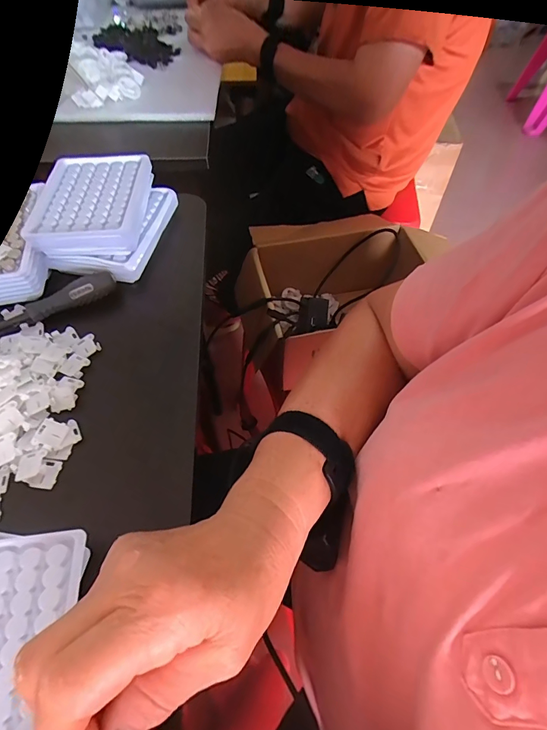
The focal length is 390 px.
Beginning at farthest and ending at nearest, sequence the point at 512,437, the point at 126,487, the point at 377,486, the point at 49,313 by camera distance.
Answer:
the point at 49,313
the point at 126,487
the point at 377,486
the point at 512,437

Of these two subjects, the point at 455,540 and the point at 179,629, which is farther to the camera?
the point at 455,540

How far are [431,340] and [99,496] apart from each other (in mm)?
255

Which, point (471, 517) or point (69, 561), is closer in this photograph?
point (471, 517)

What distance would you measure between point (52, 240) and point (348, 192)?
596 millimetres

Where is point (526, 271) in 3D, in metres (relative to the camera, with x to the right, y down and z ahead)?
(0.126, -0.046, 0.194)

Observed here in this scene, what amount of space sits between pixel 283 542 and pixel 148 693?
8.5cm

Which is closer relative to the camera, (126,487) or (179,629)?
(179,629)

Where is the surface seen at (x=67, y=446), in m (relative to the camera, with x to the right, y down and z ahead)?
(-0.153, 0.061, 0.289)

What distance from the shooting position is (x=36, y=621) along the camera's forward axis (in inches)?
8.66

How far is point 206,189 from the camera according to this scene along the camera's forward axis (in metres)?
1.08

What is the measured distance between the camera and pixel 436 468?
199 millimetres

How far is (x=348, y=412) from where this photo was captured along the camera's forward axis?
0.28m

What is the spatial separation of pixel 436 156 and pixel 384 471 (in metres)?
1.19

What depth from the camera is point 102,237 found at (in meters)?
0.36

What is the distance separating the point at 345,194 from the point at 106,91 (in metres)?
0.45

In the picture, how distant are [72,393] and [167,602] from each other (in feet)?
0.69

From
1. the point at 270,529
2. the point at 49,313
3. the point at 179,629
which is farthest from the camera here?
the point at 49,313

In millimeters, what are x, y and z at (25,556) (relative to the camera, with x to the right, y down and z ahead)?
(-151, 117, 238)

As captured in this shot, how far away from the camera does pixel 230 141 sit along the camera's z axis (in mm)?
1016

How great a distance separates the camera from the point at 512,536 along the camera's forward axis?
0.549ft

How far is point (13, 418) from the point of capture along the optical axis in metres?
0.29

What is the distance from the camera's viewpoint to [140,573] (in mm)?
162
